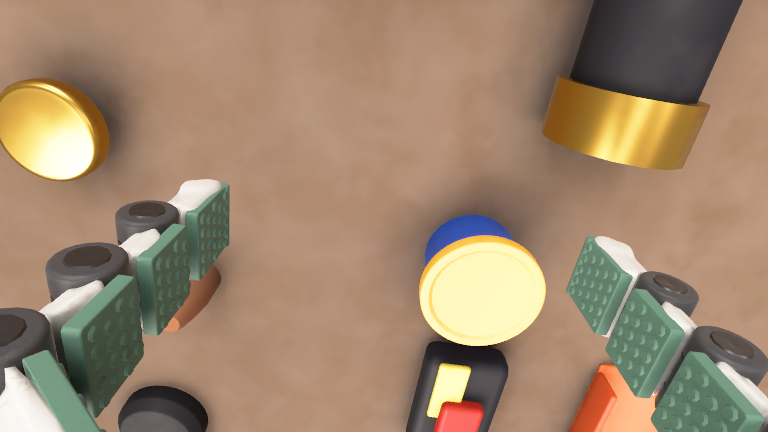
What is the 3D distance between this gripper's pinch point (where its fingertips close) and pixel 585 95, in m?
0.125

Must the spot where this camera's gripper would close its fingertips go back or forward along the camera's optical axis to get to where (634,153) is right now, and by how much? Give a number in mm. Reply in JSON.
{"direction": "forward", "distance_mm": 56}

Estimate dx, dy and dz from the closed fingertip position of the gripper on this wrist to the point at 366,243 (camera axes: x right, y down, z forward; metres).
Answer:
(-0.019, 0.011, 0.152)

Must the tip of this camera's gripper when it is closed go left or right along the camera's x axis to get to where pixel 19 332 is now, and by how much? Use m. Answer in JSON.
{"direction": "left", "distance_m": 0.066}

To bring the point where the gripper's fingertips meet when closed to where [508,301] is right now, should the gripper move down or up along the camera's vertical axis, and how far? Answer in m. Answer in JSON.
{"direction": "down", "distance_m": 0.042}

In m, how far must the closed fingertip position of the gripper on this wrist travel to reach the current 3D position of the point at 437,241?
0.133

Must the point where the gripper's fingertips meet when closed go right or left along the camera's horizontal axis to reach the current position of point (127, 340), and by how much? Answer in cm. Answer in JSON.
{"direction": "left", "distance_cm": 6.0}

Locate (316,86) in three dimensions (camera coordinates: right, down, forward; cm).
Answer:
(-3.9, -7.5, 25.8)

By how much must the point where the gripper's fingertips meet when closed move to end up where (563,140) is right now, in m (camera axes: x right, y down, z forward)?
(0.082, -0.045, 0.074)

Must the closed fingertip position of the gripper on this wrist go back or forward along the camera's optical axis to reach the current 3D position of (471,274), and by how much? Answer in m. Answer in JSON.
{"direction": "forward", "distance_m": 0.104}

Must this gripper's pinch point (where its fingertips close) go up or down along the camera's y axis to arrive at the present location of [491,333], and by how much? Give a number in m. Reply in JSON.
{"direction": "down", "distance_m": 0.064}

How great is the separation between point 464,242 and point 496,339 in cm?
6.9

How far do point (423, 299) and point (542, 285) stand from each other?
2.67 inches

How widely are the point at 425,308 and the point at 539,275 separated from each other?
0.067 m

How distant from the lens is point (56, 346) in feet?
0.273

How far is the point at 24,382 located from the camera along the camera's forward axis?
6.7 cm

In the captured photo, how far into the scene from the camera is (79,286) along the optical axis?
3.50 inches

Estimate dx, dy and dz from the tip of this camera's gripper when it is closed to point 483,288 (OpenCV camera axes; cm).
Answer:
(5.0, 3.4, 10.8)

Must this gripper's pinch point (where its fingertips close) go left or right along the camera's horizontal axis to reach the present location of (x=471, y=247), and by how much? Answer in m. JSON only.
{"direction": "right", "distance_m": 0.040}

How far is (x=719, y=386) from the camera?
0.294 feet
